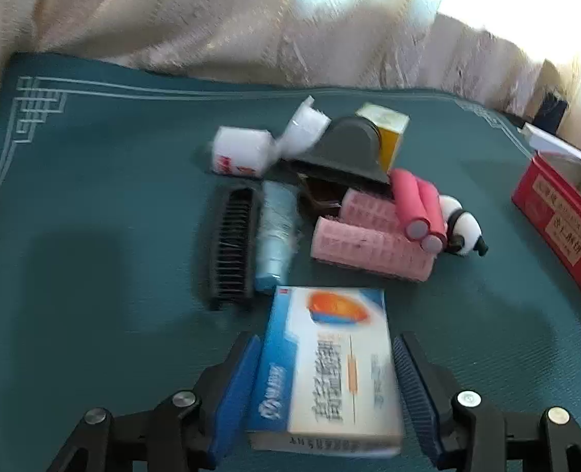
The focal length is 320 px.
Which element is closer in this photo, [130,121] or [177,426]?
[177,426]

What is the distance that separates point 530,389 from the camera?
0.421 feet

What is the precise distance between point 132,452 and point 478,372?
168 millimetres

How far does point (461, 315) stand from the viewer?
168 millimetres

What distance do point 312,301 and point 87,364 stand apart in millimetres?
127

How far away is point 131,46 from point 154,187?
0.238m

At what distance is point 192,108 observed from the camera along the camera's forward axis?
35.4 cm

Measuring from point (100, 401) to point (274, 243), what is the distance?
132 mm

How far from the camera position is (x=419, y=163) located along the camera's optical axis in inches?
11.60

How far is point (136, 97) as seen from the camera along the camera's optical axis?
13.73 inches

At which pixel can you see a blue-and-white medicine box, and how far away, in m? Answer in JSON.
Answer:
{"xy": [329, 370], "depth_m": 0.103}

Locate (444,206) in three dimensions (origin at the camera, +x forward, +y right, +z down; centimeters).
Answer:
(20.4, 10.8, -2.2)

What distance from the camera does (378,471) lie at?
4.18 inches

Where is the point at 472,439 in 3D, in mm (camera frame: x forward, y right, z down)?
(53, 42, 48)

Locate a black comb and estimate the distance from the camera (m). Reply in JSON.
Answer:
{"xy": [232, 247], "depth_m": 0.181}

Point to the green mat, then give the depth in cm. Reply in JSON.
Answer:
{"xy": [91, 213], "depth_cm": 21.6}

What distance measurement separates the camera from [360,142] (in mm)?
220

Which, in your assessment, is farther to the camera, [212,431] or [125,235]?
[125,235]

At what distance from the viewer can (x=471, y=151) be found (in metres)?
0.335

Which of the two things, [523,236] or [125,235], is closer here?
[125,235]
